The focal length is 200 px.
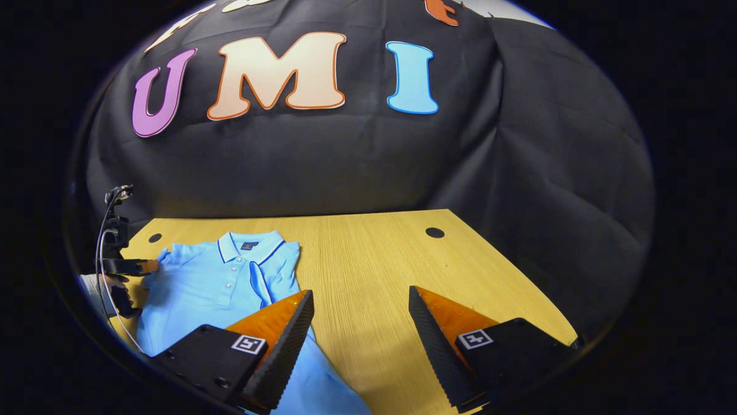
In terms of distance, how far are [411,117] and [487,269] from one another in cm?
48.6

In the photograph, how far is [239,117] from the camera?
1.203 ft

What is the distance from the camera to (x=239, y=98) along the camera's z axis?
0.34m

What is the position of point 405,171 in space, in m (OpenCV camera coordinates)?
(0.110, -0.122, 0.575)

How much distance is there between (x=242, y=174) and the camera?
1.444ft

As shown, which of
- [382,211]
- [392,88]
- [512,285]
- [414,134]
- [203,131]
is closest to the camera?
[512,285]

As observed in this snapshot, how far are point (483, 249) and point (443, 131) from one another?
0.41 metres

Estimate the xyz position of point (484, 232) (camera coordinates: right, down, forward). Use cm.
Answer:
(52.4, 12.8, 78.0)

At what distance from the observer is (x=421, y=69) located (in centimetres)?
44.2

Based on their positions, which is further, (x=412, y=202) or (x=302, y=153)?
(x=412, y=202)

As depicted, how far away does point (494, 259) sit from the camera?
1.280 ft

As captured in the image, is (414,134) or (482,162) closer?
(414,134)

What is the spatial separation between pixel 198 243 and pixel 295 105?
470 mm

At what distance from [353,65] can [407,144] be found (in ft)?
0.98

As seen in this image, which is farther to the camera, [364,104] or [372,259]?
[364,104]

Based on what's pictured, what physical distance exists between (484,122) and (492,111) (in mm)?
78

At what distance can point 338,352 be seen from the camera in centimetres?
19.2

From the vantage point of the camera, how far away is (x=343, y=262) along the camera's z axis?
38.4cm

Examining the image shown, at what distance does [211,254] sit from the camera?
334mm

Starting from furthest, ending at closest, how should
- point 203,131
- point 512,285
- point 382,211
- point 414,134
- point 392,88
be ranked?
point 382,211, point 414,134, point 392,88, point 203,131, point 512,285

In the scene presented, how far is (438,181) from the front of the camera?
0.63 metres

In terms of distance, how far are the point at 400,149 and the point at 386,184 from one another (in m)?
0.12

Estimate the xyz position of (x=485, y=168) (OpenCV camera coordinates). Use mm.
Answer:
(454, -171, 658)
